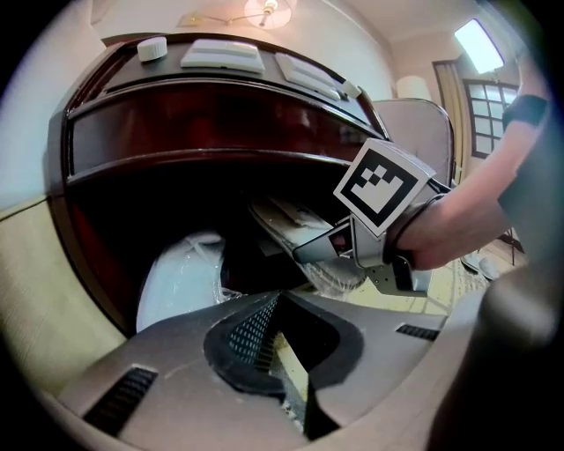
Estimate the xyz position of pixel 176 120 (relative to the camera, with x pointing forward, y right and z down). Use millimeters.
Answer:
(74, -81, -81)

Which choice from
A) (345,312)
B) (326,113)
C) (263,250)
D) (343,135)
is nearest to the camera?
(345,312)

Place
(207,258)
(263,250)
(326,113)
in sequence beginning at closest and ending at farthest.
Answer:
(326,113)
(207,258)
(263,250)

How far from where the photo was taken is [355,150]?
0.167 metres

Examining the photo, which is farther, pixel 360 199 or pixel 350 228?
pixel 350 228

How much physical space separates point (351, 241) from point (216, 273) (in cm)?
17.4

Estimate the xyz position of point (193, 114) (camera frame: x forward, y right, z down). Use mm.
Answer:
(78, -69, -88)

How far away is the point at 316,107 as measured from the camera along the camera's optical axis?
0.122m

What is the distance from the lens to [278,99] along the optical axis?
0.103 meters

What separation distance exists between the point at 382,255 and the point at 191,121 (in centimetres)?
20.1

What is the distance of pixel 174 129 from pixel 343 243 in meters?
0.195

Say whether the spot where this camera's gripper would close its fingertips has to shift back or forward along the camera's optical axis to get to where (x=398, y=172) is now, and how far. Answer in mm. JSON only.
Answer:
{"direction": "back", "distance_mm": 28}

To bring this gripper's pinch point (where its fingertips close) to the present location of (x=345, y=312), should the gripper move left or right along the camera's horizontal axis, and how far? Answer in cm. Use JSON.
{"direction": "right", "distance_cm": 3.2}

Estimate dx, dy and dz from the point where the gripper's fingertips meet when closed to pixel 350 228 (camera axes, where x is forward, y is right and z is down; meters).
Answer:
(0.023, 0.068, -0.047)

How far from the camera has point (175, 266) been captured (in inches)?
5.25

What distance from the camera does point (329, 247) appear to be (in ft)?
0.514

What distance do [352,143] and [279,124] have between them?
0.117 meters

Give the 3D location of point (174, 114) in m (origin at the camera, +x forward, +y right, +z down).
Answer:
(0.072, -0.083, -0.085)

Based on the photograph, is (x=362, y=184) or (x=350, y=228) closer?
(x=362, y=184)

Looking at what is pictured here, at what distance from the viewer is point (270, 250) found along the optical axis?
0.290 m

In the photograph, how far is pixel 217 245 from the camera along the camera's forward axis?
20.7cm

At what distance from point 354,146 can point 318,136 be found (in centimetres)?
7.2

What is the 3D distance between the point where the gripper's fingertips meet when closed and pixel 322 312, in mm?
44

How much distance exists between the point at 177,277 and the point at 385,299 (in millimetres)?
453

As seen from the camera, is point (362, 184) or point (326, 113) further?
point (326, 113)

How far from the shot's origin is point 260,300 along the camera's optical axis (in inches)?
3.53

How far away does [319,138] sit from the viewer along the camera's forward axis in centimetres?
13.6
